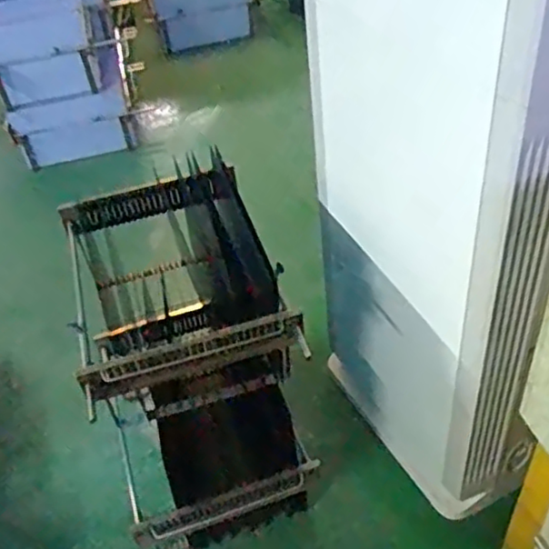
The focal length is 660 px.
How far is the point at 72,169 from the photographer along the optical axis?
9.260 ft

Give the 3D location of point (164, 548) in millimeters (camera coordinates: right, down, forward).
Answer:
(-263, 658, 1580)

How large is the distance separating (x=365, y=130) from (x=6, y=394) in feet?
4.20

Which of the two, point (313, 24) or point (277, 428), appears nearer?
point (313, 24)

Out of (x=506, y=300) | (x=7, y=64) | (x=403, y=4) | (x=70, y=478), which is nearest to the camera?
(x=506, y=300)

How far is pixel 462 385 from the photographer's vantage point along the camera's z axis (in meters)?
1.26

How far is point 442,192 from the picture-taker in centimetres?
145.8

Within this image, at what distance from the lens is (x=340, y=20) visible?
1268mm

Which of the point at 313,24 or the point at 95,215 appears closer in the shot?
the point at 313,24

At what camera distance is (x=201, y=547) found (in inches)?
62.80

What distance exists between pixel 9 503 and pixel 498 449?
1281 millimetres

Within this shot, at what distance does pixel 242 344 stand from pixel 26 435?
3.136 ft

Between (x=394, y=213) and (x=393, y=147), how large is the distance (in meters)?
0.15

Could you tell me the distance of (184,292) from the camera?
1793mm

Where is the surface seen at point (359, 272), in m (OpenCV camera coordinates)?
(0.210, -0.006, 1.626)

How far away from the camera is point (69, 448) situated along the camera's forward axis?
6.126 ft

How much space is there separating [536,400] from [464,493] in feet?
2.65

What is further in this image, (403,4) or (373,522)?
(373,522)

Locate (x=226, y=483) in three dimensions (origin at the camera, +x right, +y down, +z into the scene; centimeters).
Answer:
(-10.8, 47.2, 149.0)

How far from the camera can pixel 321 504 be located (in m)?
1.64

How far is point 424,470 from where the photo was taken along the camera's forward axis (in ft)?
5.28

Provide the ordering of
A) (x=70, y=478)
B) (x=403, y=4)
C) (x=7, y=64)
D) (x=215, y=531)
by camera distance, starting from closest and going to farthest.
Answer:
(x=403, y=4)
(x=215, y=531)
(x=70, y=478)
(x=7, y=64)

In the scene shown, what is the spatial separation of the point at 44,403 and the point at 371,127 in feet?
4.03
